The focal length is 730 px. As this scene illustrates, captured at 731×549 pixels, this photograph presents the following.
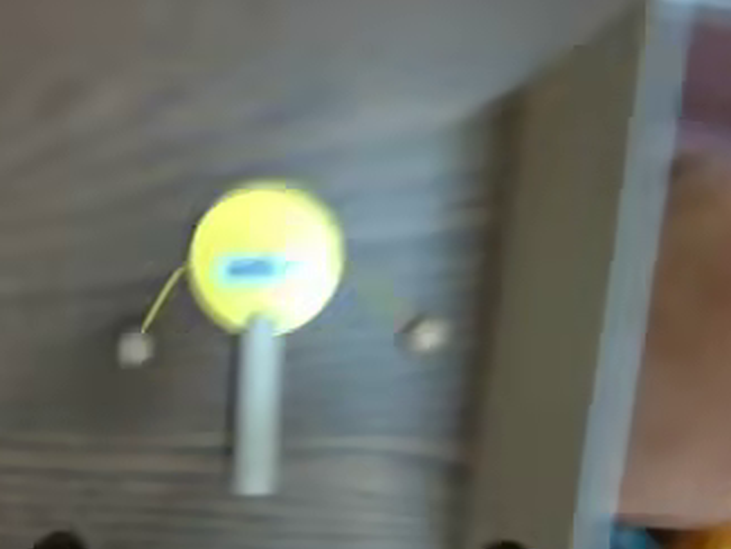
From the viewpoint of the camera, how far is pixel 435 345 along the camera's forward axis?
0.262 meters

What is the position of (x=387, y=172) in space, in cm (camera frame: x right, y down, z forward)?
(0.7, -3.6, 26.1)

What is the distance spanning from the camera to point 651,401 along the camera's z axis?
7.40 inches

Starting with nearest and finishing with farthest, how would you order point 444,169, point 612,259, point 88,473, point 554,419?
point 612,259
point 554,419
point 88,473
point 444,169

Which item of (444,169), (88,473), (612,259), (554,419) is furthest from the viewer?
(444,169)

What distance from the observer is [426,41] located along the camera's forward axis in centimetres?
26.5

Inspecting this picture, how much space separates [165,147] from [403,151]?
0.083m

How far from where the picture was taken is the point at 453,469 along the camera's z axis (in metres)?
0.262

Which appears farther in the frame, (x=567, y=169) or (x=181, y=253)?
(x=181, y=253)

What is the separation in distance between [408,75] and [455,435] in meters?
0.128

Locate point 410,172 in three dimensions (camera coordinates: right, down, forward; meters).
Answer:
(0.015, -0.036, 0.263)

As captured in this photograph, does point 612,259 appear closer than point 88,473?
Yes

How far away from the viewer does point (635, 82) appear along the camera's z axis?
18.0cm

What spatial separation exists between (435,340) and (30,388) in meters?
0.141

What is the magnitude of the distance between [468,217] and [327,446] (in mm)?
95

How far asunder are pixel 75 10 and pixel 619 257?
0.631ft

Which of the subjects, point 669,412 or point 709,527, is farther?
point 709,527

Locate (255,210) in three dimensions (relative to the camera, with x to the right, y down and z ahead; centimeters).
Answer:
(-3.9, -2.2, 25.2)

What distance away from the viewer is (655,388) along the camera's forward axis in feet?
0.617

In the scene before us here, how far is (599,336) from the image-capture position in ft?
0.591

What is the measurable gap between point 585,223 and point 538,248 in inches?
1.34

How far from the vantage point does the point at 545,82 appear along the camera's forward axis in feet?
0.805

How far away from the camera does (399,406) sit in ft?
0.851
